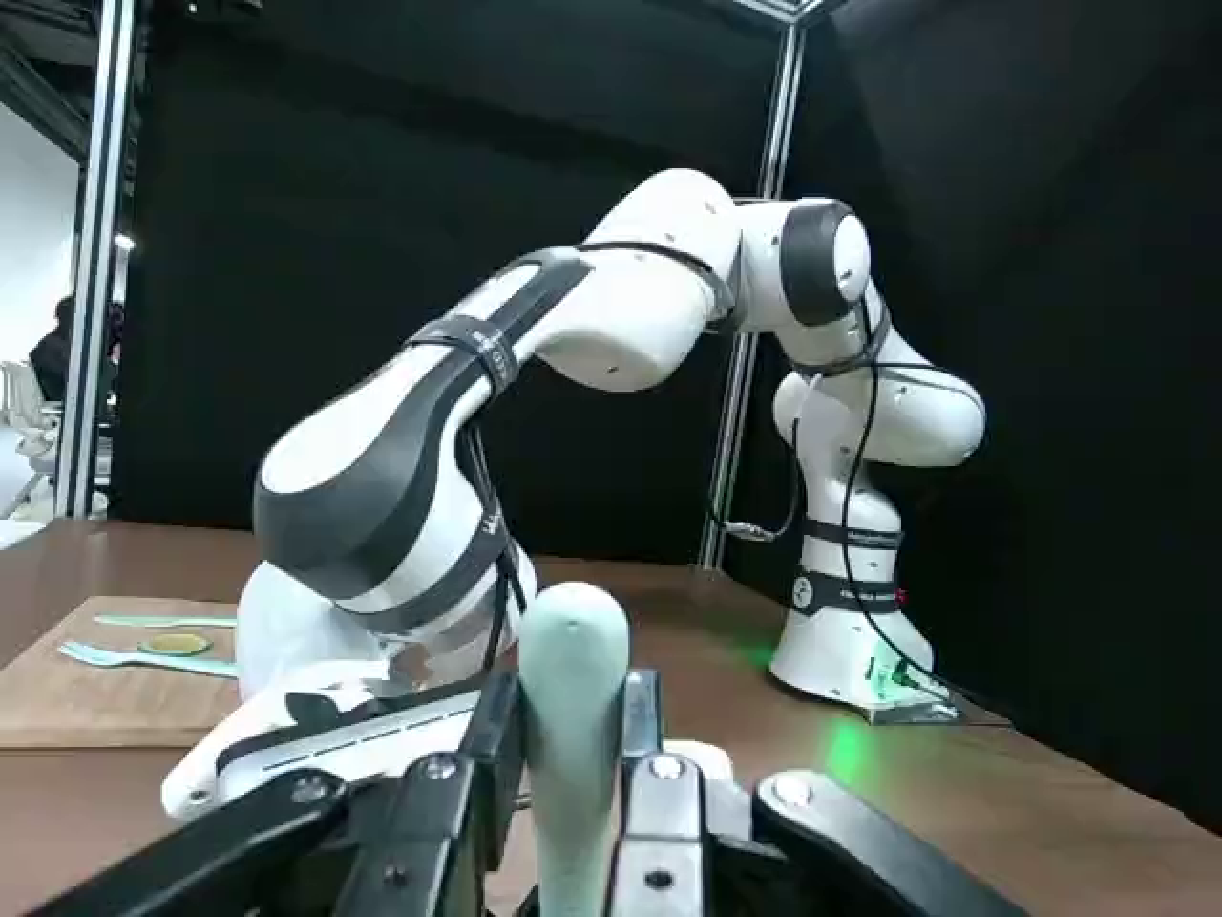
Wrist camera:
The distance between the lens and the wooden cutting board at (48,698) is 59 cm.
